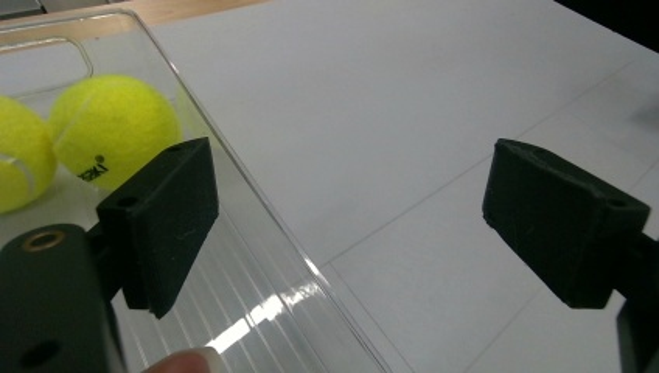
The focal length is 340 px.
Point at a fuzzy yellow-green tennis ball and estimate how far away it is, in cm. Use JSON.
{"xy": [112, 122], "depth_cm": 16.9}
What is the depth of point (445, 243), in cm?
22.7
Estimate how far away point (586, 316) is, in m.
0.211
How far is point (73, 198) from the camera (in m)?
0.209
